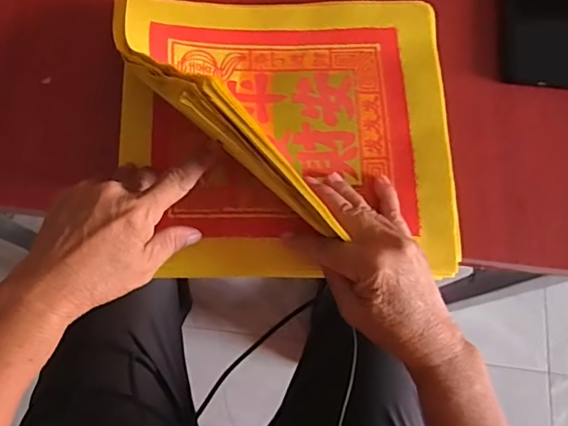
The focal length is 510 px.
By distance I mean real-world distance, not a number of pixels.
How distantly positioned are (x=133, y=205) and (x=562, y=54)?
38.3cm

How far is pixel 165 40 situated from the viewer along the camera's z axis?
16.02 inches

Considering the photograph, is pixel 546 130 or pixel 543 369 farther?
pixel 543 369

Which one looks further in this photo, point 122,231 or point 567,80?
point 567,80

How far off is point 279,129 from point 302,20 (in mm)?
104

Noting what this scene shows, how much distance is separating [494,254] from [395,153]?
0.354 feet

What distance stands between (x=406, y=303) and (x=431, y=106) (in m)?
0.171

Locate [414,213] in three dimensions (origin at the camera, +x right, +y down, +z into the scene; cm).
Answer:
(9.7, 0.0, 39.5)

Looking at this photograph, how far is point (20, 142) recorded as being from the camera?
40.9 centimetres

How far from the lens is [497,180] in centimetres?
43.0

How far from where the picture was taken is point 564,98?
1.472 ft

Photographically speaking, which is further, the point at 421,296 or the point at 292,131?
the point at 292,131

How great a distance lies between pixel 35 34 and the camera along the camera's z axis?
437 mm

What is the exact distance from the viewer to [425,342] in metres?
0.337

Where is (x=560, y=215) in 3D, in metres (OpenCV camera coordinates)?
(0.213, 0.002, 0.418)

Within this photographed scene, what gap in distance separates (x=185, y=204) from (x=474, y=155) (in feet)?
0.790

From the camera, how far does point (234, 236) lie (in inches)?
15.63

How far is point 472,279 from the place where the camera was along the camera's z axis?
0.657 m

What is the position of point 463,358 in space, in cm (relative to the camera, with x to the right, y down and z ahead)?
(11.5, 9.4, 34.1)

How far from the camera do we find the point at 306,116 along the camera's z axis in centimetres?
41.4

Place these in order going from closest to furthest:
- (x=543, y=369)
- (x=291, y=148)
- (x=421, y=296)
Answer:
(x=421, y=296), (x=291, y=148), (x=543, y=369)

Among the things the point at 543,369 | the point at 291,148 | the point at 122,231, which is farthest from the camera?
the point at 543,369

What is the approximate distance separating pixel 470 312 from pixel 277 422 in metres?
0.686
